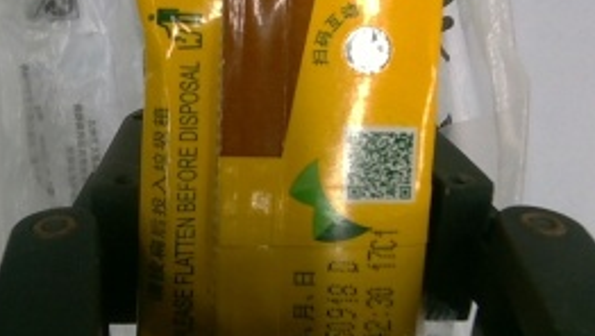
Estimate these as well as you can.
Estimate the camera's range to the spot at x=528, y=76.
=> About 23.8cm.
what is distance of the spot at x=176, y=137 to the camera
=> It's 7.0cm away.
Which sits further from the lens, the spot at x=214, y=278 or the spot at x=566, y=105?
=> That's the spot at x=566, y=105.
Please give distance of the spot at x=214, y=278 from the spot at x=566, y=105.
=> About 22.5cm.
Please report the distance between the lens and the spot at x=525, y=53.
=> Looks like 23.7cm.
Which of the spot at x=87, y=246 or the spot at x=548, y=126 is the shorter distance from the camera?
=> It's the spot at x=87, y=246.
